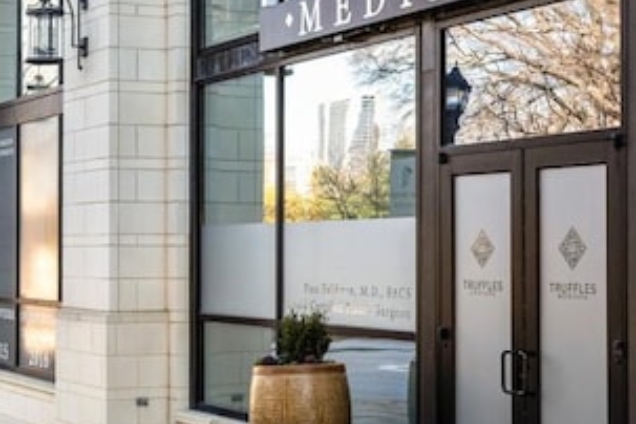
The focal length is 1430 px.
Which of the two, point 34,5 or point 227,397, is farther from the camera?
point 34,5

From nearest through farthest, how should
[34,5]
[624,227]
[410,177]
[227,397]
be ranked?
[624,227] < [410,177] < [227,397] < [34,5]

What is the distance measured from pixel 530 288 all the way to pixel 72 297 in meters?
5.91

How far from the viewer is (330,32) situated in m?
11.1

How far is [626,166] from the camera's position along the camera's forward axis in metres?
8.69

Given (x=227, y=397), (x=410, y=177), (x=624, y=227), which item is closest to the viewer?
(x=624, y=227)

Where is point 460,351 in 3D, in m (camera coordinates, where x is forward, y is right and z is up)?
(10.08, 0.99, -0.97)

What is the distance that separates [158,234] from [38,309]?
3098 mm

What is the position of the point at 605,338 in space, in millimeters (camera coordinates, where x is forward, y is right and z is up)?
(8854, 1735, -773)

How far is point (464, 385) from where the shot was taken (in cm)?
1005

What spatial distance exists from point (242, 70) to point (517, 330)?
427cm

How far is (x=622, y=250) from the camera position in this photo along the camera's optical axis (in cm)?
872

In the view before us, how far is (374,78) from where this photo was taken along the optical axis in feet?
36.4

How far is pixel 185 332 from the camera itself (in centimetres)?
1332

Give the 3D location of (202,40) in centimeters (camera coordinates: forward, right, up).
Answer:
(1344, -108, 161)

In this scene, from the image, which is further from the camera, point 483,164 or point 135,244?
point 135,244

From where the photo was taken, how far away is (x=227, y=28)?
13.1 m

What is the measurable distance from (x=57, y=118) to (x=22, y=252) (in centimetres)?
188

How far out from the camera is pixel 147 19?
44.4ft

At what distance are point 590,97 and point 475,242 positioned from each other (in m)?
1.41

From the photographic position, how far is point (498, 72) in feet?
32.3

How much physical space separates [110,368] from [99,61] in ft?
9.51

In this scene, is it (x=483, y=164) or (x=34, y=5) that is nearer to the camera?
(x=483, y=164)
